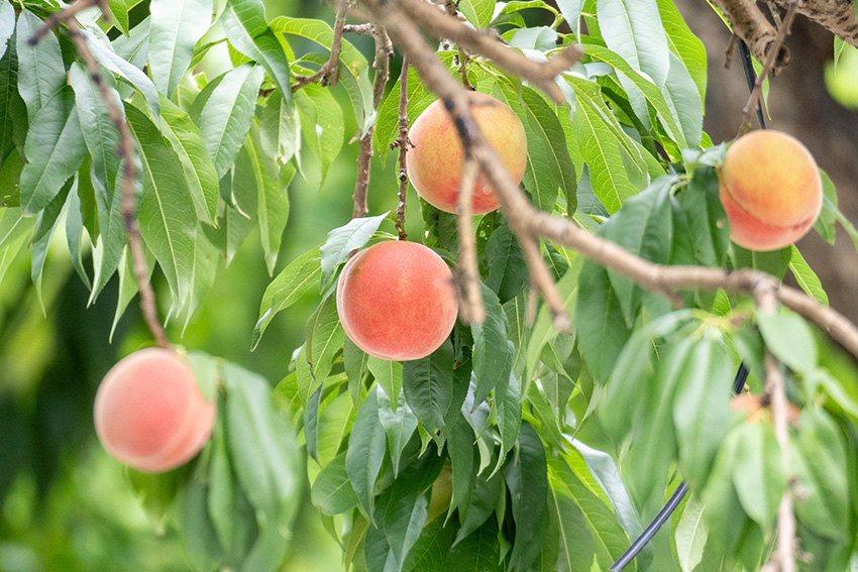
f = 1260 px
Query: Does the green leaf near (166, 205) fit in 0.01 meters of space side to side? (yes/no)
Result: No
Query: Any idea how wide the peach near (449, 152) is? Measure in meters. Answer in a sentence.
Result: To fit around the peach near (449, 152), the fingers should spread 0.080 meters.
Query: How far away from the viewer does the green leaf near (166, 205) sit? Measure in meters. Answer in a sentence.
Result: Seen from the camera, the green leaf near (166, 205) lies at a depth of 0.811 meters.
